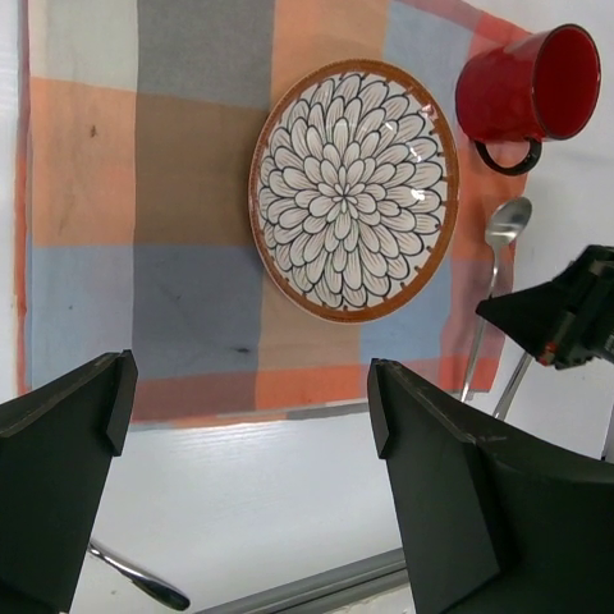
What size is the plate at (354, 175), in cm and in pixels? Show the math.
Physical span ≈ 20.3 cm
Edge pixels: (353, 60), (353, 321)
Apparent span = 321 - 60 = 261 px
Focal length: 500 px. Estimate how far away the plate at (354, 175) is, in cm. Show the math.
Depth = focal length × physical span / apparent span = 500 × 20.3 / 261 = 38.9 cm
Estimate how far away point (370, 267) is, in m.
0.45
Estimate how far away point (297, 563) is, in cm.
50.0
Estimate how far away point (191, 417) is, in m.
0.40
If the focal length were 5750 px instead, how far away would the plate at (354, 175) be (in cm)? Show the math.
Depth = focal length × physical span / apparent span = 5750 × 20.3 / 261 = 447.2 cm
